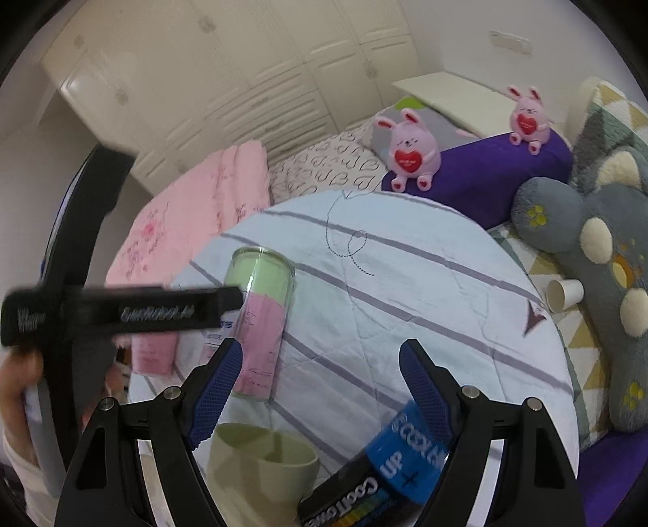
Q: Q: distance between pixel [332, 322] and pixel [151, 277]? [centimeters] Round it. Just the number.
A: 82
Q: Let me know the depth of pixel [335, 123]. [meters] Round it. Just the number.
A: 1.57
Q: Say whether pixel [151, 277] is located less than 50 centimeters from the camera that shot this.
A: no
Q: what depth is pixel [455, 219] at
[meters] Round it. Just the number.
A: 0.22
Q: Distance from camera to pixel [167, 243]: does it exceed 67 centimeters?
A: yes
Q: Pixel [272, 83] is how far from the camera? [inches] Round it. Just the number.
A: 50
